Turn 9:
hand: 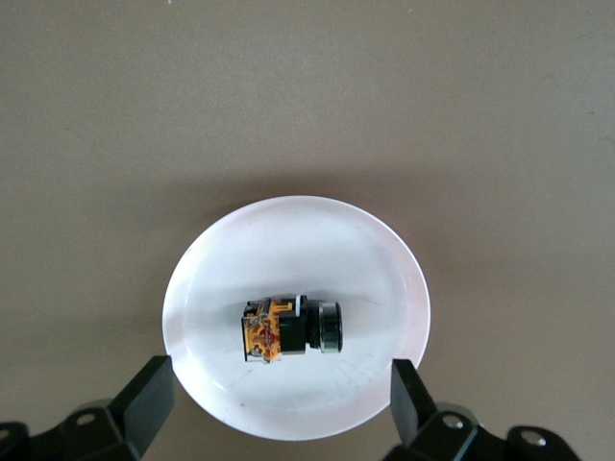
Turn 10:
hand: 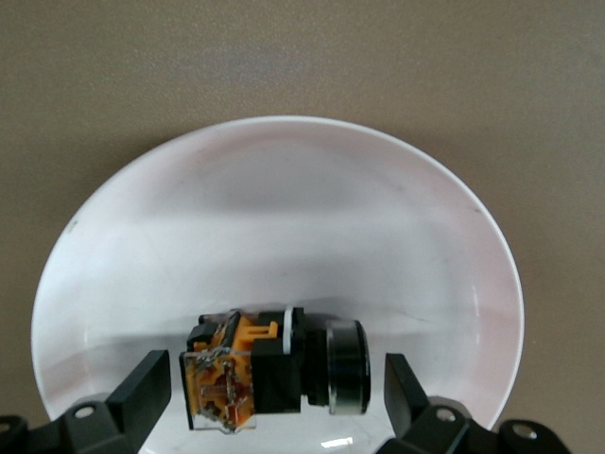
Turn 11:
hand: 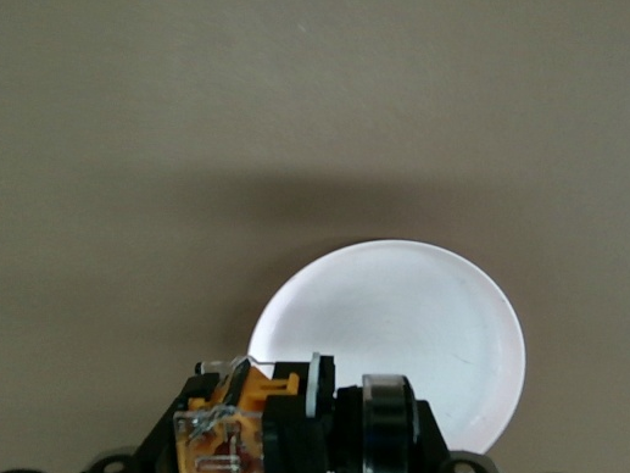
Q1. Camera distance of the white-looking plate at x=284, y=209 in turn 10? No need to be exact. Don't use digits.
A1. Five inches

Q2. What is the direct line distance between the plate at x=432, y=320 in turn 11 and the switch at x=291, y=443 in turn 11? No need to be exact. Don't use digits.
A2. Eight inches

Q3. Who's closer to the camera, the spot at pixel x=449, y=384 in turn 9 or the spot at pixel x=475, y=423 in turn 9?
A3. The spot at pixel x=475, y=423 in turn 9

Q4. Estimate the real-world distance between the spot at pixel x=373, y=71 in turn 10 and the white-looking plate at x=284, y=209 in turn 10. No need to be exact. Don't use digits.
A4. Two inches

